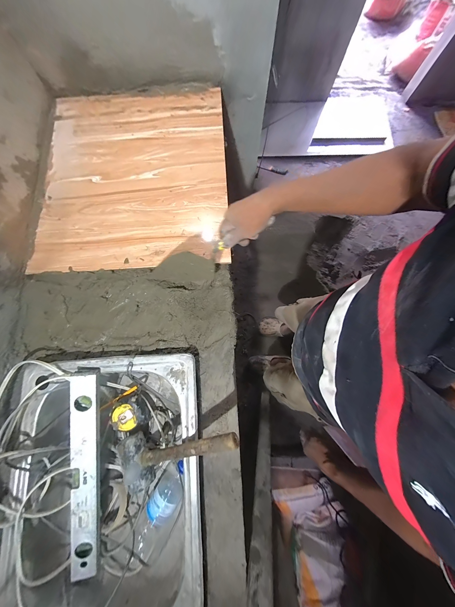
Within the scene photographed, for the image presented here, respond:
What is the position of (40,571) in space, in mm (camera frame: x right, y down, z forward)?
(-403, 576, 422)

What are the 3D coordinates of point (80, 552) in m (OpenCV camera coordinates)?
(-0.334, 0.567, 0.446)

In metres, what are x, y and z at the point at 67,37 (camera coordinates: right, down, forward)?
(-0.438, -0.730, 0.537)

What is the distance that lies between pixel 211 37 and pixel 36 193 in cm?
67.2

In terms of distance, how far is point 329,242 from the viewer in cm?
159.6

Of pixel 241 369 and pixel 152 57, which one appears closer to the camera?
pixel 152 57

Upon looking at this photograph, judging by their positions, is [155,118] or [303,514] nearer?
[155,118]

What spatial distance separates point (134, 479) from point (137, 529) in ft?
0.46

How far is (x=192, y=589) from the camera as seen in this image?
37.9cm

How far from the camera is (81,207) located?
566mm

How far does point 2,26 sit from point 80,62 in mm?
166

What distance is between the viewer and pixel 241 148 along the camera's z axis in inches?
34.63

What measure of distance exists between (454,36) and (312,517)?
3.14 m

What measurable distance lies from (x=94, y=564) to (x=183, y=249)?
775mm

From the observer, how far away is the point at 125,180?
579mm

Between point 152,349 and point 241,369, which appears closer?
point 152,349

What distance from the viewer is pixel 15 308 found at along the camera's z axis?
50.8cm

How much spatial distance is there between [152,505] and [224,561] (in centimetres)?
19.0

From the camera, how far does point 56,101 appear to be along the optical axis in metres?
0.65

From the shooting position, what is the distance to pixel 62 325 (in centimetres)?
51.4

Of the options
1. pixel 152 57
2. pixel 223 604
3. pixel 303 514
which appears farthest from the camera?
pixel 303 514

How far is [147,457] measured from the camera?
1.482ft

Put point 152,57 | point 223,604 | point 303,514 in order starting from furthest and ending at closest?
point 303,514 → point 152,57 → point 223,604
